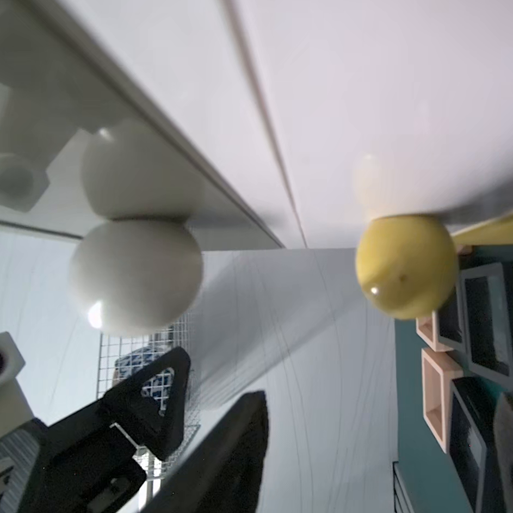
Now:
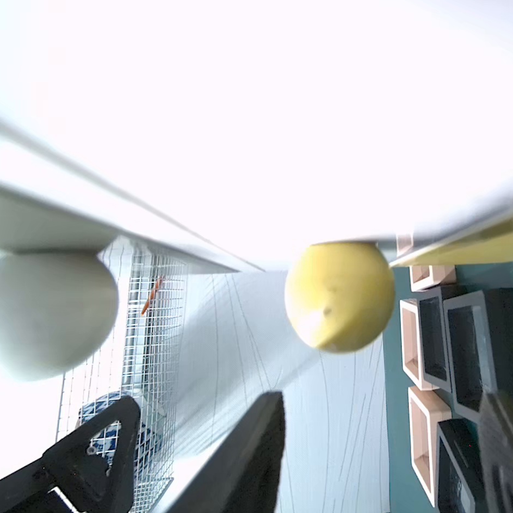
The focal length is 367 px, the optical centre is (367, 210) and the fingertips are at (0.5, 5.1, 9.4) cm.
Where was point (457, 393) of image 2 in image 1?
[472, 354]
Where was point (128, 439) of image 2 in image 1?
[181, 384]
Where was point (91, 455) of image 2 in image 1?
[145, 397]
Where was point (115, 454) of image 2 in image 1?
[169, 397]
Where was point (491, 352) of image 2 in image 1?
[507, 318]
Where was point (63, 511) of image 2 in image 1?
[124, 443]
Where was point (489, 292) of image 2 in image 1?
[507, 264]
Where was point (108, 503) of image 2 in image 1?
[164, 438]
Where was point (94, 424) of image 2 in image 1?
[149, 371]
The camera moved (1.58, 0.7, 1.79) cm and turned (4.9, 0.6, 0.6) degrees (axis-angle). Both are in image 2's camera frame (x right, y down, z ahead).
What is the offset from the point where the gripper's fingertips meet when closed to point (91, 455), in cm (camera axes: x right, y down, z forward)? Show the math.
Same point in image 1: (145, 397)
Lens distortion: small
Without the rotation = (145, 397) rotated by (-4.9, -0.6, -0.6) degrees = (131, 442)
Parallax in x = 131 - 91 = 40 px
Pixels from centre = 131 - 367 = -236 px
Depth = (focal length * move right - pixels from centre * move ahead) / parallax = (367 * 1.58 - (-236) * 1.79) / 40 = (579.86 - (-422.44)) / 40 = 1002.3 / 40 = 25.1 cm
Right of the camera: about -19.0 cm
Down from the camera: about 15.7 cm
Offset = (right, down, depth) - fingertips = (-19.0, 15.7, 25.1) - (0.5, 5.1, 9.4) = (-19.5, 10.6, 15.7) cm
Between the fingers? no
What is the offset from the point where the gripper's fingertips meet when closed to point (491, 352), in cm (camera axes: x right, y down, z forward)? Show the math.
Same point in image 1: (507, 318)
Lens distortion: small
Without the rotation = (507, 318) rotated by (-4.9, -0.6, -0.6) degrees = (508, 351)
Parallax in x = 508 - 491 = 17 px
Pixels from centre = 508 - 367 = 141 px
Depth = (focal length * move right - pixels from centre * move ahead) / parallax = (367 * 1.58 - 141 * 1.79) / 17 = (579.86 - 252.39) / 17 = 327.47 / 17 = 19.3 cm
Right of the camera: about 6.5 cm
Down from the camera: about 6.9 cm
Offset = (right, down, depth) - fingertips = (6.5, 6.9, 19.3) - (0.5, 5.1, 9.4) = (6.0, 1.8, 9.9) cm
Between the fingers? no
